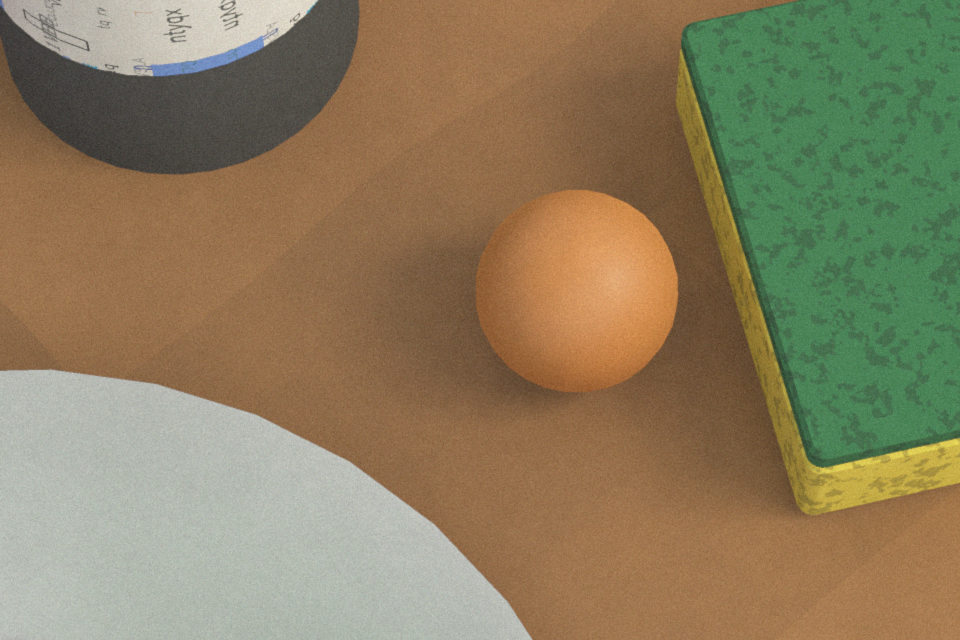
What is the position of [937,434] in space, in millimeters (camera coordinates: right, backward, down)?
(86, -611, 22)

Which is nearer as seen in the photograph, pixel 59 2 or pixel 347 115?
pixel 59 2

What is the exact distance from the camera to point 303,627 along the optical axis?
24.18 inches

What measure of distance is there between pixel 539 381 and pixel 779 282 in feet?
0.165

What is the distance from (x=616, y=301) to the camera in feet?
2.022

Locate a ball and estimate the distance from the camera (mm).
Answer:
(576,291), 615 mm

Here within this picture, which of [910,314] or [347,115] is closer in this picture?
[910,314]

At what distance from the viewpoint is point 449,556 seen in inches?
24.21

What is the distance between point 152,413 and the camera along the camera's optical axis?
2.065 feet

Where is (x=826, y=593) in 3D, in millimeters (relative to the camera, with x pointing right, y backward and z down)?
(67, -627, 53)

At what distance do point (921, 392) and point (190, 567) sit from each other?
0.471 feet

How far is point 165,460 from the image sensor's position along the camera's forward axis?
0.627 meters

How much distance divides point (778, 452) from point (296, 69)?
0.407ft

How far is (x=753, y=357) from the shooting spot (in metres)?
0.647

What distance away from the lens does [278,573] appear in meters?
0.618

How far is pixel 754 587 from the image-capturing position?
2.061ft

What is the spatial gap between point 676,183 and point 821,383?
71 mm
